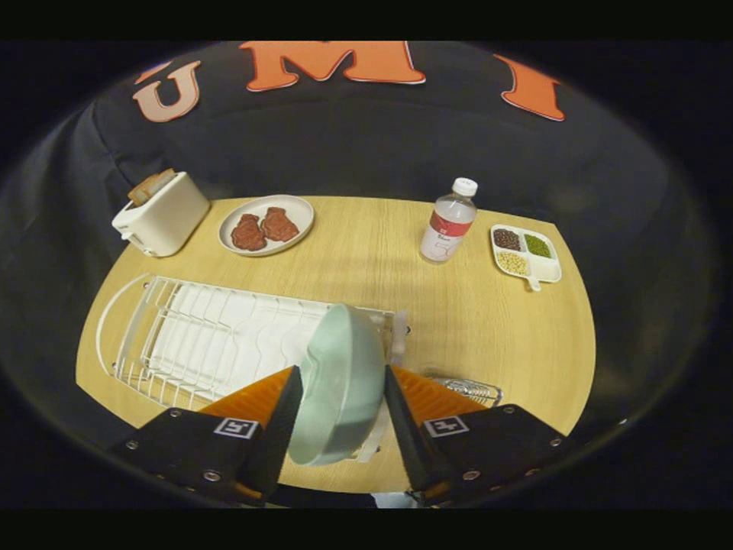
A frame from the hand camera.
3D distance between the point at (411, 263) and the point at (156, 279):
45 cm.
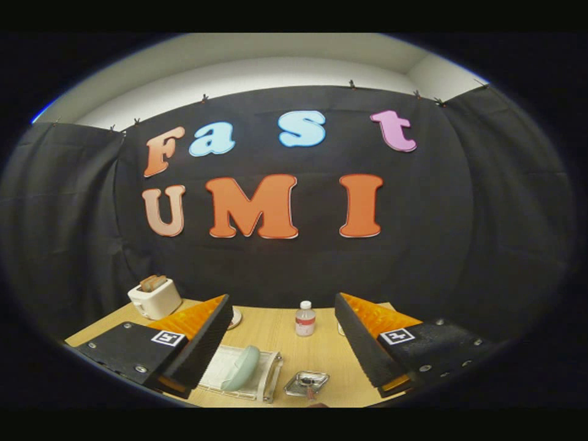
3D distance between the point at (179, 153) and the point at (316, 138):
63 cm.
